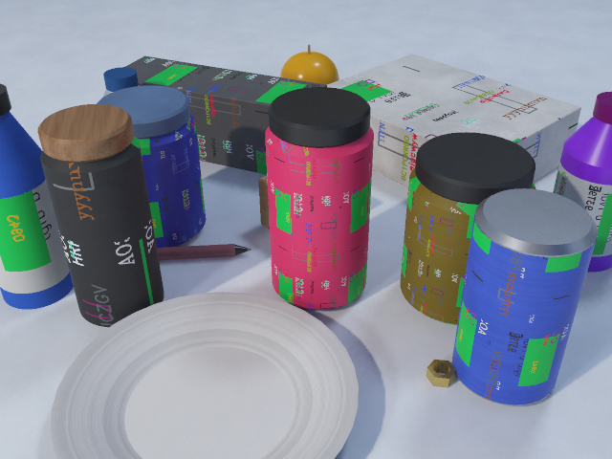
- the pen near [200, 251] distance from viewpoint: 0.542 m.
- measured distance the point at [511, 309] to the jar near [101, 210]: 0.252 m.
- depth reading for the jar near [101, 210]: 0.420 m.
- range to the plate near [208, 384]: 0.429 m.
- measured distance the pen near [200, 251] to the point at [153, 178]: 0.071 m.
